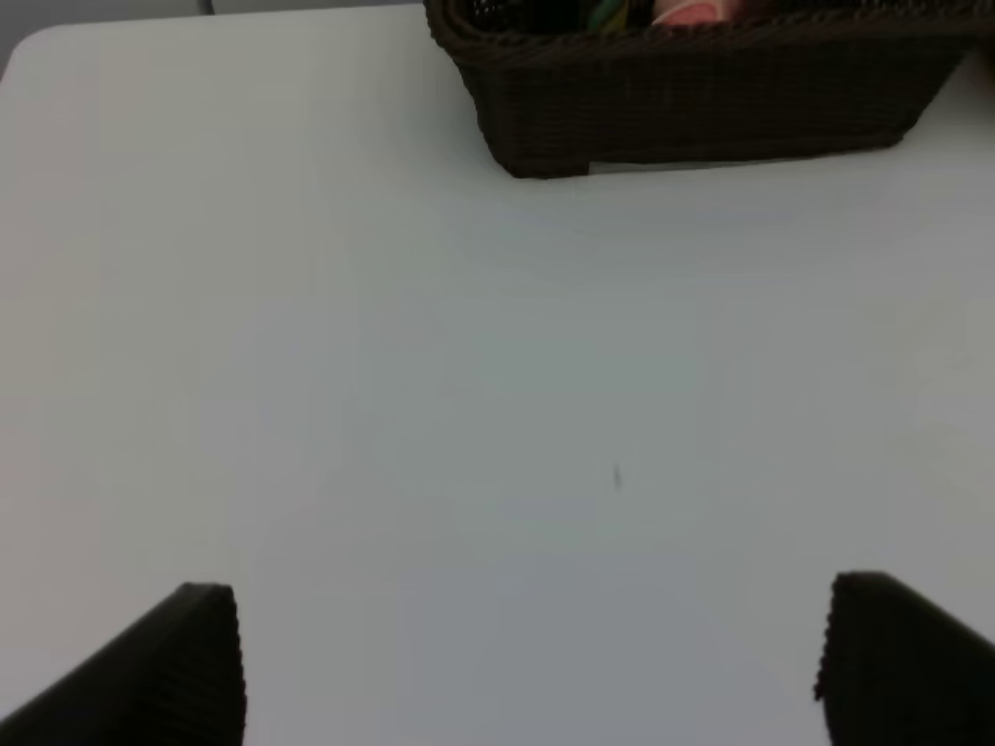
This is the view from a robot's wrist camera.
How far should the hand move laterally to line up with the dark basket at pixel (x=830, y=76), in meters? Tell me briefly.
About 0.161 metres to the right.
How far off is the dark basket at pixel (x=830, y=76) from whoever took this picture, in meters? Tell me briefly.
It's roughly 0.476 metres from the lens.
